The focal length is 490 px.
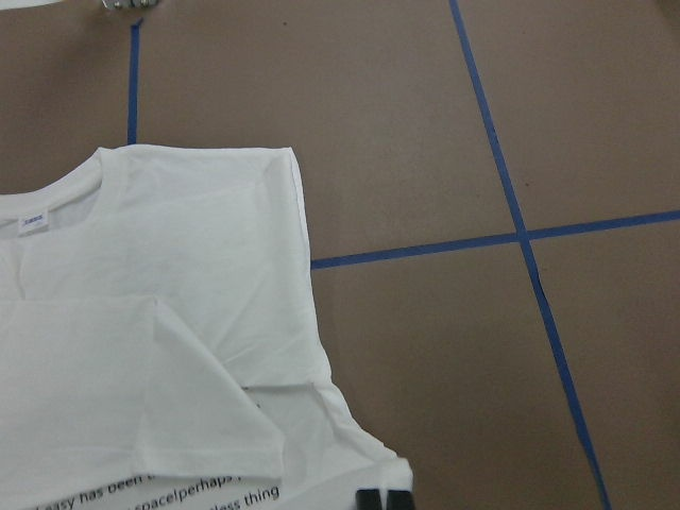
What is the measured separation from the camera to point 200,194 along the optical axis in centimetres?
51.9

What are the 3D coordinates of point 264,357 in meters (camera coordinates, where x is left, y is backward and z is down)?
(0.070, -0.447, 0.095)

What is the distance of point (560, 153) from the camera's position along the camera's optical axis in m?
0.535

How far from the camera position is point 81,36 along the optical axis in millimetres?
608

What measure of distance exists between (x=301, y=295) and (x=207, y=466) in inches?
6.57

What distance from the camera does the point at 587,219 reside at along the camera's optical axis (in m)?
0.504

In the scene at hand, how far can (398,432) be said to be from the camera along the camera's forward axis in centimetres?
42.7

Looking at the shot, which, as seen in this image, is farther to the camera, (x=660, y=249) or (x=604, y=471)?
(x=660, y=249)

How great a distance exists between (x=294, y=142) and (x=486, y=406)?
0.333 metres

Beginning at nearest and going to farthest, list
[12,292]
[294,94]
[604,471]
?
[604,471] → [12,292] → [294,94]

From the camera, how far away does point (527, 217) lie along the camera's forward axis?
0.506m

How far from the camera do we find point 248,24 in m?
0.612

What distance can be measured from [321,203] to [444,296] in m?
0.158

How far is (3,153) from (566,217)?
2.008 feet

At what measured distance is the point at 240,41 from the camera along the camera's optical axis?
60.2 centimetres

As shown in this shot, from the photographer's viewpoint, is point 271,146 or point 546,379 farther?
point 271,146

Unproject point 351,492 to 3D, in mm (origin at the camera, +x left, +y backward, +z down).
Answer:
(-4, -203, 99)

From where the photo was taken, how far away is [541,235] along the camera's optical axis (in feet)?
1.634

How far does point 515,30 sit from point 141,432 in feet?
1.992

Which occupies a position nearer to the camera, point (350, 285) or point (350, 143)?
point (350, 285)

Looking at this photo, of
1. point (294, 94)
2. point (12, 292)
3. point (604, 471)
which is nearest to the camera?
point (604, 471)

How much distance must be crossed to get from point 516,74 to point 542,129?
8.0 centimetres

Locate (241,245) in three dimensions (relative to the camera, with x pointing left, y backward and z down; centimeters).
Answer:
(10.0, -49.6, -0.8)
